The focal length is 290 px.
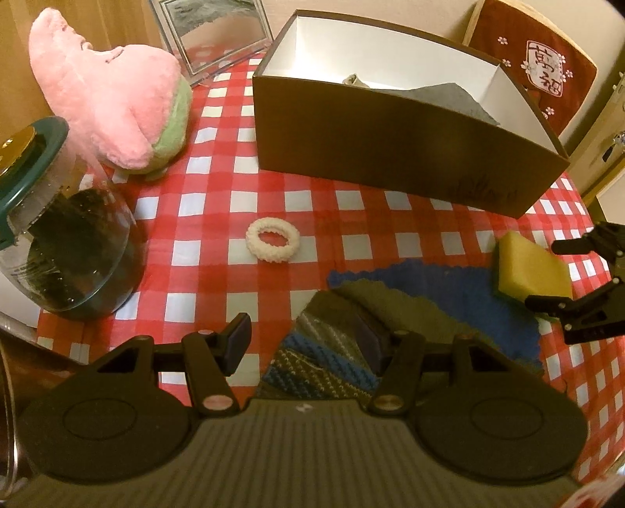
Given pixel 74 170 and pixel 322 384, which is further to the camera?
pixel 322 384

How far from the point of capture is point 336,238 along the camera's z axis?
0.283 meters

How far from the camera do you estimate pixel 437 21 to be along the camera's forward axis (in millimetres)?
440

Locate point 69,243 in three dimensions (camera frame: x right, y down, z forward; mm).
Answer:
(-156, -4, 149)

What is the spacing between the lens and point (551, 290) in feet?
0.740

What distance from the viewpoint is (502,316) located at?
24.6 centimetres

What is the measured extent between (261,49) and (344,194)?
0.373 m

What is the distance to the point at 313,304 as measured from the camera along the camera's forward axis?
234mm

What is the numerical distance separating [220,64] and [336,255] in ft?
1.257

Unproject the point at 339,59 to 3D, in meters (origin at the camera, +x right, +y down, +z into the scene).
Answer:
(0.058, -0.305, 0.395)

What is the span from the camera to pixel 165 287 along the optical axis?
0.807ft

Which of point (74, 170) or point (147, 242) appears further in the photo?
point (147, 242)

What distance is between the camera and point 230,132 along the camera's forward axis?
1.126ft

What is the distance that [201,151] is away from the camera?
32.4cm

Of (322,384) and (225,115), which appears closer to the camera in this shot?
(322,384)

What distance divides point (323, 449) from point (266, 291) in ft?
0.692

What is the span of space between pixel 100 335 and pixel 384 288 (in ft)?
0.853

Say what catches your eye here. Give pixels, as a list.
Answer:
- cloths (351,340)
